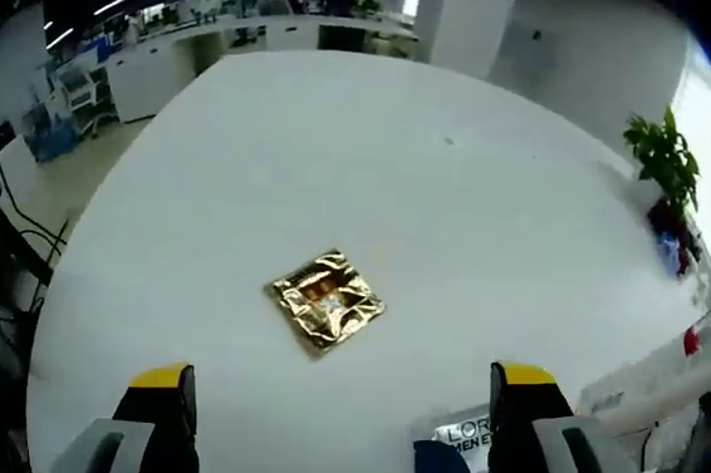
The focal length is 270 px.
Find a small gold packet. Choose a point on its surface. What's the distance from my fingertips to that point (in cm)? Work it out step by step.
Where the fingertips would meet: pixel (329, 356), depth ≈ 12.4 cm
Small gold packet: pixel (324, 296), depth ≈ 18.1 cm
Forward = object depth − fingertip depth = 18.1 − 12.4 = 5.7 cm
Right of the fingertips ≈ -0.4 cm
Down from the fingertips ≈ -2.2 cm
Straight-line distance = √(forward² + right² + down²) = √(5.7² + (-0.4)² + (-2.2)²) = 6.1 cm
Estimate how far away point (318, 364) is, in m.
0.155
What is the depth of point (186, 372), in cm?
8.6
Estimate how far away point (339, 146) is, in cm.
29.4
